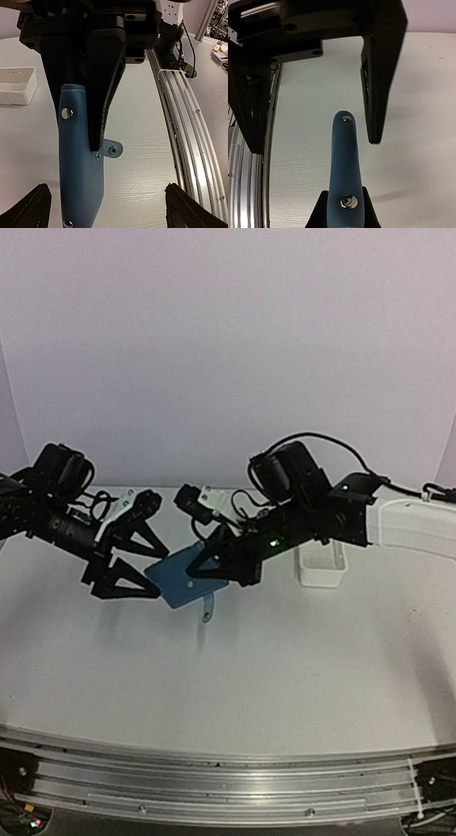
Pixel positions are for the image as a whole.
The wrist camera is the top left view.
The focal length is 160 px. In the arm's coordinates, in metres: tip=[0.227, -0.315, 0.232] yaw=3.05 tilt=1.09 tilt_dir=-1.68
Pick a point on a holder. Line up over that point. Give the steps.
Holder: at (80, 176)
Spot straight below the gripper: (101, 210)
Error right in the picture ≈ -0.016 m
Error up in the picture ≈ 0.009 m
Picture right, in the arm's axes = (cos(yaw), sin(yaw)) = (cos(3.05), sin(3.05)) = (-0.996, 0.091)
Picture up, in the arm's axes = (-sin(yaw), cos(yaw)) = (-0.091, -0.996)
Move = error right · picture right + error up · picture up = -0.016 · (-0.996, 0.091) + 0.009 · (-0.091, -0.996) = (0.015, -0.010) m
New position = tip + move = (0.227, -0.315) + (0.015, -0.010) = (0.242, -0.325) m
Distance to move = √(0.015² + (-0.010)²) = 0.018 m
Already lined up (within 0.02 m)? 0.018 < 0.02, so yes
